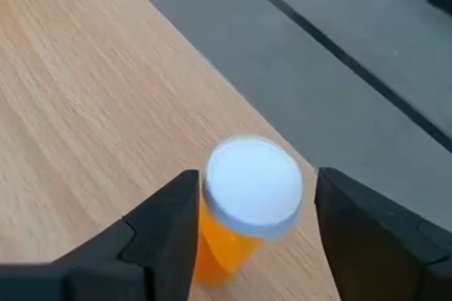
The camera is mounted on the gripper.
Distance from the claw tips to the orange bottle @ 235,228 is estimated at 15 millimetres.
